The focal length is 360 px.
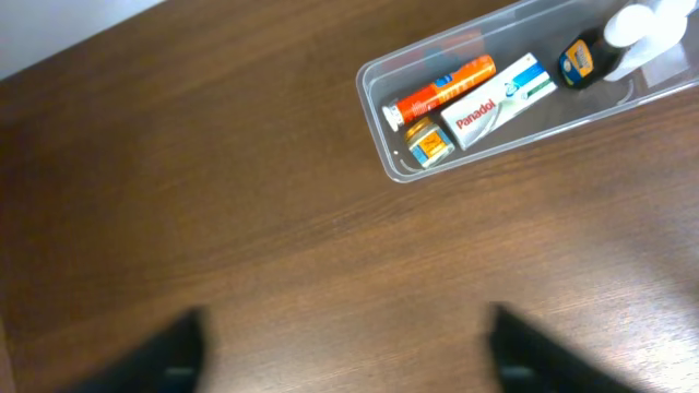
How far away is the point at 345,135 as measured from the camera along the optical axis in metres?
0.475

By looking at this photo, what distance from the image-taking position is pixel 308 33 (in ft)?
1.630

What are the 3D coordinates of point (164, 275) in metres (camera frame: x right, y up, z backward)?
(-0.269, -0.114, -0.511)

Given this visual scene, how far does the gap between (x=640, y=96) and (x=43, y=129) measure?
2.803ft

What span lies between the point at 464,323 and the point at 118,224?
51.3 centimetres

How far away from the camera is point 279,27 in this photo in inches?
19.92

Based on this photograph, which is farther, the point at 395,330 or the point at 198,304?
the point at 198,304

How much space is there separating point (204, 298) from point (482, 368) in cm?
37.6

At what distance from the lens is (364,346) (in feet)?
1.482

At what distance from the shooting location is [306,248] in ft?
1.555

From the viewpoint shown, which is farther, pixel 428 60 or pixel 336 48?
pixel 336 48

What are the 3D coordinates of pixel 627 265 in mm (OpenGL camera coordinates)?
(318, -79, -402)

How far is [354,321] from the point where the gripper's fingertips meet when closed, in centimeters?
38.2

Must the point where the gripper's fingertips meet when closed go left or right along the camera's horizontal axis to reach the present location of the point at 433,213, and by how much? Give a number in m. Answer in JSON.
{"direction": "right", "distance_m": 0.105}

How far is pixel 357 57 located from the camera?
0.480 m

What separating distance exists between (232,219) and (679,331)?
21.79 inches

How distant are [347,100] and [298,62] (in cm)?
9.2

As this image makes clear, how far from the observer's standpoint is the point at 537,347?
69 mm

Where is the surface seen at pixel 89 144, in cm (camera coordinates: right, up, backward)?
(-41.2, 8.3, -55.3)

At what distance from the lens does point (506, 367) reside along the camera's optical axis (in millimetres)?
81

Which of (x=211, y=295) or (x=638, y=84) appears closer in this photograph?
(x=638, y=84)

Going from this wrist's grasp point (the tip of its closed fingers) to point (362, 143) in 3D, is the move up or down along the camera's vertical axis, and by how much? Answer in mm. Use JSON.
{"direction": "up", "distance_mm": 105}

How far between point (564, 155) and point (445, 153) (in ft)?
0.469

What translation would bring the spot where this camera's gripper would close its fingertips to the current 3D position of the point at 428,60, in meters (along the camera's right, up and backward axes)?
(0.089, 0.187, -0.301)

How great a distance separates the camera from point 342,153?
47.4 centimetres
